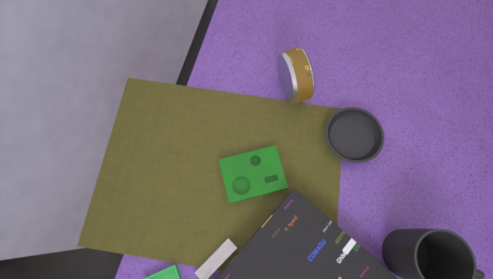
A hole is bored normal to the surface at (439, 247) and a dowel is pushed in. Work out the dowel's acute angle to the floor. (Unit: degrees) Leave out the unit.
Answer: 1
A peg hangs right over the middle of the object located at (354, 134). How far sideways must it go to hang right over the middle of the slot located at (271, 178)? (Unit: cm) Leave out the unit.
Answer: 15.4
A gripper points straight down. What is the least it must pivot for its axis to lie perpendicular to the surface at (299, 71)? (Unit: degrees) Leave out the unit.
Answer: 18
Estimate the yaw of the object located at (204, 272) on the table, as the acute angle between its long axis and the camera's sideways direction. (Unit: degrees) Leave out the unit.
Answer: 45
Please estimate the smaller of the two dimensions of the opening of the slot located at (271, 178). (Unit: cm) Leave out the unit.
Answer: 0.9
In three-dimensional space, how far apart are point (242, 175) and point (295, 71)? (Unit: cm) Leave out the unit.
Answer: 17.7
